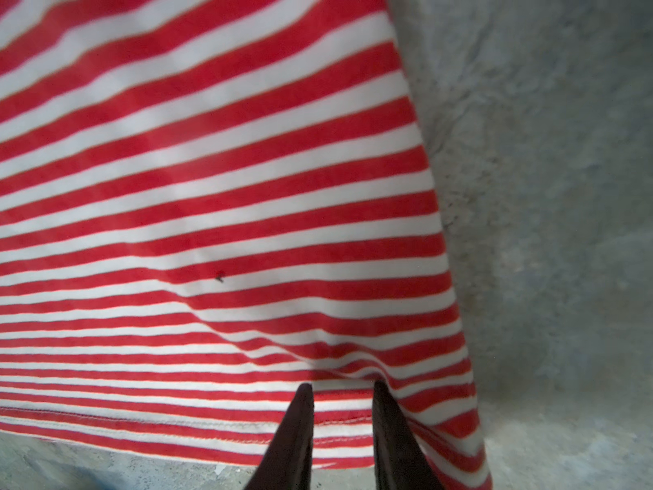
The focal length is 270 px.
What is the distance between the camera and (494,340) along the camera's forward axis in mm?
77

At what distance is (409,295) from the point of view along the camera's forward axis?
0.075m

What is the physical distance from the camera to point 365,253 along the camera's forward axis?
0.074m

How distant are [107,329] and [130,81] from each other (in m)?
0.097

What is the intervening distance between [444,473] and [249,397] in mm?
74

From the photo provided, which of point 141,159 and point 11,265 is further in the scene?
point 11,265

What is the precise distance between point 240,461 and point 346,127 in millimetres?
74

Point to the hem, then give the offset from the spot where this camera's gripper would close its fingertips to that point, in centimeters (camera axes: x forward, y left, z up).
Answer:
(191, 421), offset (3.7, 6.6, -2.8)

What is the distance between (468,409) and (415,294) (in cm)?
3.8

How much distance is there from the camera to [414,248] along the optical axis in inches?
2.75

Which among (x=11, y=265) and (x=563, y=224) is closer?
(x=563, y=224)

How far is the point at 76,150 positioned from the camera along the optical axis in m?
0.081

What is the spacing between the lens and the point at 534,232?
0.062 meters

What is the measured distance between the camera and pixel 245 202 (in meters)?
0.075

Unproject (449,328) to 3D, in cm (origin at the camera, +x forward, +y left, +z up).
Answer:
(7.5, -3.4, -2.2)

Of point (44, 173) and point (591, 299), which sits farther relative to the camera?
point (44, 173)

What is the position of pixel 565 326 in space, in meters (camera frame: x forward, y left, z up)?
(0.069, -0.063, -0.020)

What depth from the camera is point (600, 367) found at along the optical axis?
0.071m
